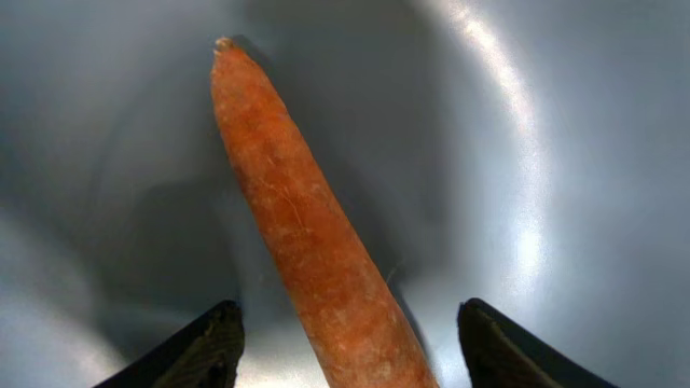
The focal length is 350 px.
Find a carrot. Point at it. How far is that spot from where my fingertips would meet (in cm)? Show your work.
Where the fingertips would meet: at (344, 318), depth ≈ 9.5 cm
Carrot: at (368, 349), depth ≈ 7.9 cm
Ahead = object depth - fingertip depth = 7.9 - 9.5 = -1.6 cm
Right of the fingertips ≈ 0.6 cm
Down from the fingertips ≈ 0.1 cm
Straight-line distance = √(ahead² + right² + down²) = √((-1.6)² + 0.6² + 0.1²) = 1.7 cm
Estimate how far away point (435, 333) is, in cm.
11.5
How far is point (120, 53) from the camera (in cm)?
8.5
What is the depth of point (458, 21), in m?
0.100
